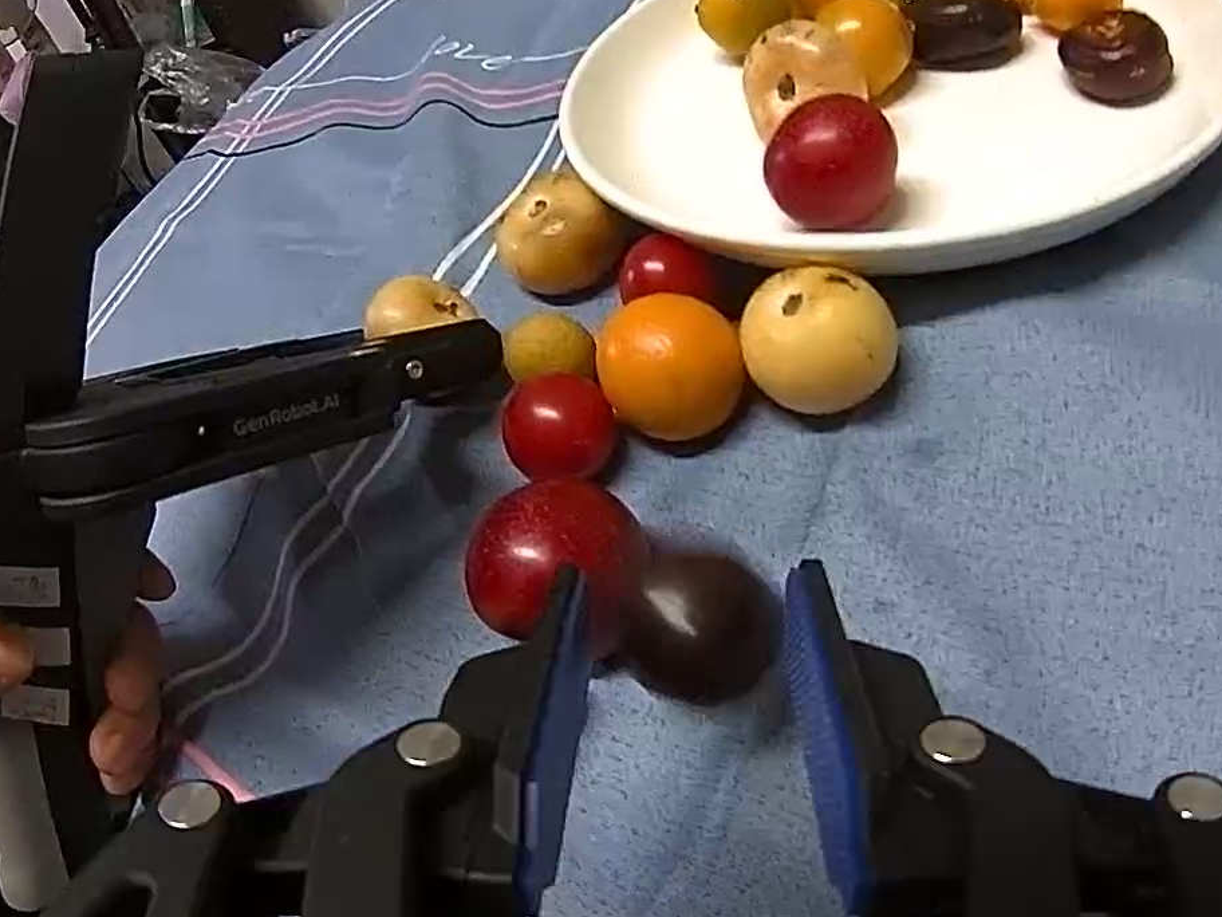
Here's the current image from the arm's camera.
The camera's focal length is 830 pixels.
From the camera's view, the dark fruit near (1118,56) is on which side of the orange oval fruit near (671,353): right or left?
(A) left
(B) right
=> (B) right
Suppose the orange oval fruit near (671,353) is moved to where the dark fruit near (1118,56) now sits. Which way does it go in the image, right or left?
(A) left
(B) right
=> (B) right
Suppose the white plate near (1013,165) gets nudged to the left in the picture; would it end up more centred?
(A) yes
(B) no
=> (A) yes
In which direction, left or right, would the red fruit near (835,153) travel across the frame if it were taken away from the middle?
(A) left
(B) right
=> (B) right
